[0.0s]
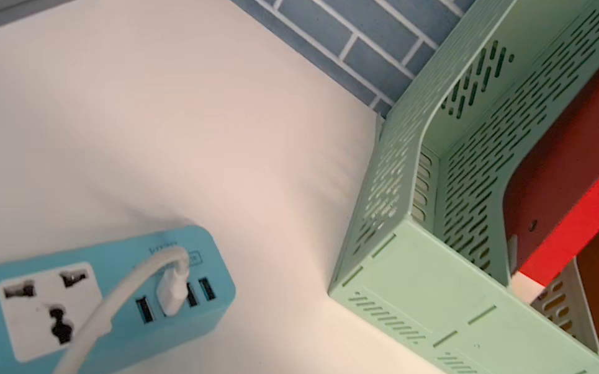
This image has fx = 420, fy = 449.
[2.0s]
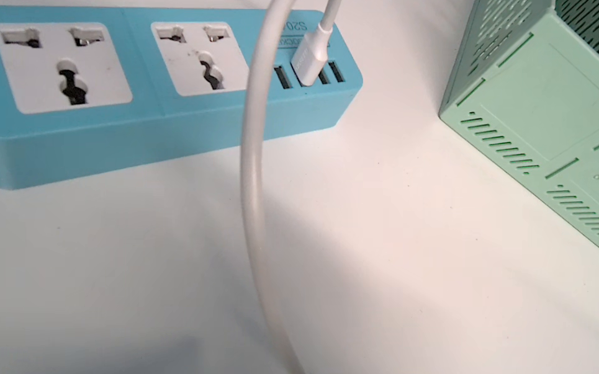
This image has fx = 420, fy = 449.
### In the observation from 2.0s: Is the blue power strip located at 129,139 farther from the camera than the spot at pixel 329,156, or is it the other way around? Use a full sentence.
Of the pair the blue power strip located at 129,139 and the spot at pixel 329,156, the one farther out is the spot at pixel 329,156.

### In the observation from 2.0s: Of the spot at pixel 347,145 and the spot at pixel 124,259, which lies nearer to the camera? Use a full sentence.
When the spot at pixel 347,145 and the spot at pixel 124,259 are compared by distance to the camera, the closer is the spot at pixel 124,259.

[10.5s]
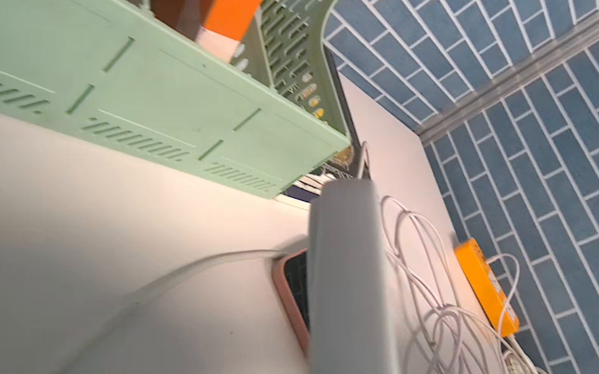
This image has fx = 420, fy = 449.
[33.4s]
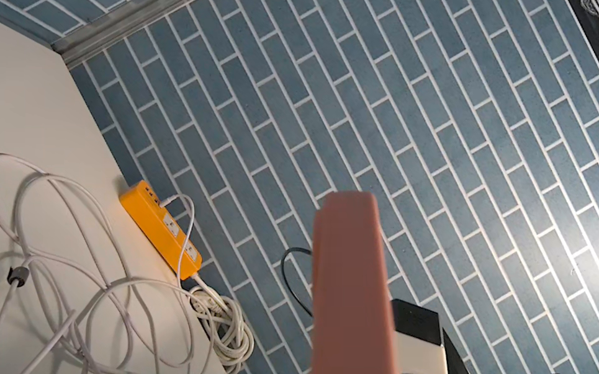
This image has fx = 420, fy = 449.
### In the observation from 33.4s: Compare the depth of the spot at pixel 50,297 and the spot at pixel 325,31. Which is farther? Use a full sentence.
Between the spot at pixel 50,297 and the spot at pixel 325,31, the object deeper in the scene is the spot at pixel 325,31.

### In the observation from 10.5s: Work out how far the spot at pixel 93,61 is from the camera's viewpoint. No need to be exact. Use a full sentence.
The camera is separated from the spot at pixel 93,61 by 203 mm.

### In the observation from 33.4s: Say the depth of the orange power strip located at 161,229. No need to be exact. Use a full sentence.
The orange power strip located at 161,229 sits 644 mm from the camera.

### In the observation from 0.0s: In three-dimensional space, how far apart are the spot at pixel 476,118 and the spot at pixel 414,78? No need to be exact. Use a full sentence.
The real-world distance between the spot at pixel 476,118 and the spot at pixel 414,78 is approximately 80 mm.

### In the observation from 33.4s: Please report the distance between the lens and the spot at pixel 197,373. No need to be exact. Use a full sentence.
The camera depth at the spot at pixel 197,373 is 592 mm.

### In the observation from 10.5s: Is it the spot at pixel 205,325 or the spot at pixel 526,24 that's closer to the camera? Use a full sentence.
When the spot at pixel 205,325 and the spot at pixel 526,24 are compared by distance to the camera, the closer is the spot at pixel 205,325.

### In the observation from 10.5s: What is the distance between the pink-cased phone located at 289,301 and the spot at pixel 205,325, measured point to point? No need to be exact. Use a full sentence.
The pink-cased phone located at 289,301 and the spot at pixel 205,325 sit about 70 mm from each other.

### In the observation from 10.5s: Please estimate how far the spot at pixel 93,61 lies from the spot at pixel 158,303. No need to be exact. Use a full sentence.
The distance from the spot at pixel 93,61 to the spot at pixel 158,303 is 118 mm.

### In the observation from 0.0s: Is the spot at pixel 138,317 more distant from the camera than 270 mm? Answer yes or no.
no

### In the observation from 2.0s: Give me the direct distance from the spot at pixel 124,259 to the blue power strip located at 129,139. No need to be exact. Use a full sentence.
A straight line from the spot at pixel 124,259 to the blue power strip located at 129,139 would be 41 mm long.

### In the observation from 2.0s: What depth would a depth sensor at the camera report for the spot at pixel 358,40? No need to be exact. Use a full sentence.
The spot at pixel 358,40 has a depth from the camera of 273 mm.

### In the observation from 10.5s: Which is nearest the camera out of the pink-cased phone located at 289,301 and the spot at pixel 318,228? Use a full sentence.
The pink-cased phone located at 289,301 and the spot at pixel 318,228 differ in depth, and the closer of them is the spot at pixel 318,228.

